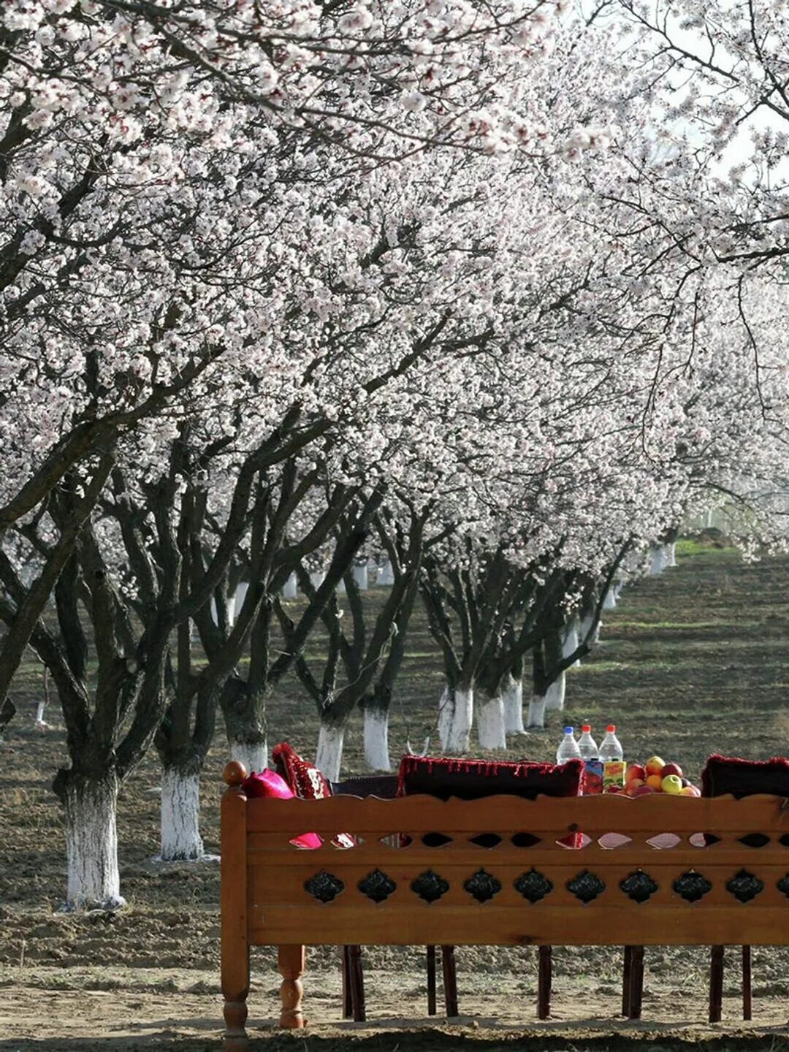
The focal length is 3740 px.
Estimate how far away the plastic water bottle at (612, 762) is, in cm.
1801.6
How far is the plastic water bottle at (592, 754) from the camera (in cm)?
1776.6
